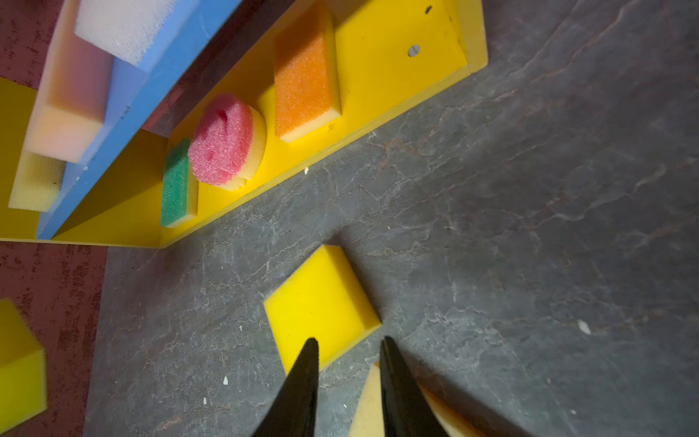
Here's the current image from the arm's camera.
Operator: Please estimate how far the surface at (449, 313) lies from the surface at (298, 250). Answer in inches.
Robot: Around 5.8 in.
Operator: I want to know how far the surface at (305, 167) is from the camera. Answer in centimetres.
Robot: It's about 25.7 cm away.
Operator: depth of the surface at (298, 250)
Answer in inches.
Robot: About 9.8 in.
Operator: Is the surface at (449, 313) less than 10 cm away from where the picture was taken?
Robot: No.
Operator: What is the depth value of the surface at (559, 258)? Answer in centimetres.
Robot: Depth: 13.7 cm.
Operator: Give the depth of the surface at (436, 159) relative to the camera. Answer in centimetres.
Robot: 18.4 cm or so.
